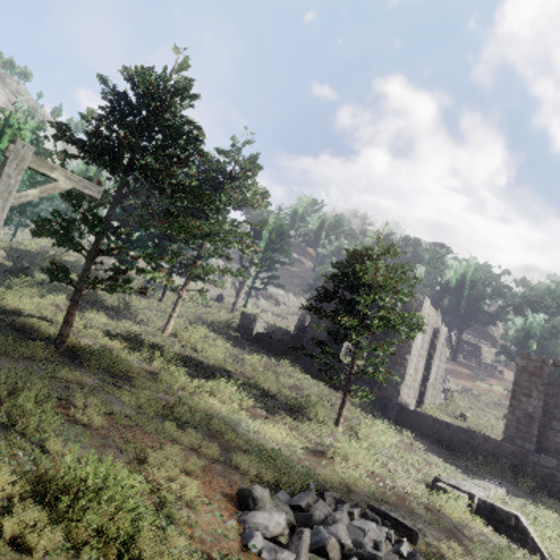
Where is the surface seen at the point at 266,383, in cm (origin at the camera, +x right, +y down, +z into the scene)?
(-75, 437, 2312)

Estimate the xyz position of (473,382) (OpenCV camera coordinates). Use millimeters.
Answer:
(17048, 8749, 50984)

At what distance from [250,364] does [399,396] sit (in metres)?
8.32

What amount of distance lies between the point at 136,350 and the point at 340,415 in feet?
26.5

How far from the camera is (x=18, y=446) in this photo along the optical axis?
869cm

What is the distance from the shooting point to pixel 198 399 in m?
15.9

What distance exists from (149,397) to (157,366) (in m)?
4.94

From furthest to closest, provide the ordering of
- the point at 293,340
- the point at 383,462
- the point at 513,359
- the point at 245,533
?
the point at 513,359 > the point at 293,340 > the point at 383,462 > the point at 245,533

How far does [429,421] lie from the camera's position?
2840 cm

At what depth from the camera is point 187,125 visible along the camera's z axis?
17.4 meters

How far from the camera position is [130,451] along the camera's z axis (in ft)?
33.7

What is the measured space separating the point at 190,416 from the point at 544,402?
19113 millimetres

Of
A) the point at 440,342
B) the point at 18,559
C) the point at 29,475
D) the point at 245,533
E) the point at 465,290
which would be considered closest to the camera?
the point at 18,559

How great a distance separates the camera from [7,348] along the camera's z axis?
44.5ft

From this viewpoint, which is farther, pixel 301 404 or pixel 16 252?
pixel 16 252

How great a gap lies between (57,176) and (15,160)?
2.20 ft

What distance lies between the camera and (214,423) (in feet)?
48.4

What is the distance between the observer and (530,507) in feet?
74.1

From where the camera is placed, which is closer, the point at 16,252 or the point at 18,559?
the point at 18,559

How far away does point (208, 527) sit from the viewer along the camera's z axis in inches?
349

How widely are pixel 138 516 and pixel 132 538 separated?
0.91 feet

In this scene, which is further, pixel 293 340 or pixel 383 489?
pixel 293 340

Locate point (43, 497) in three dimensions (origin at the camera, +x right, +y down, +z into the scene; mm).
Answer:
(-3558, 3203, 7647)
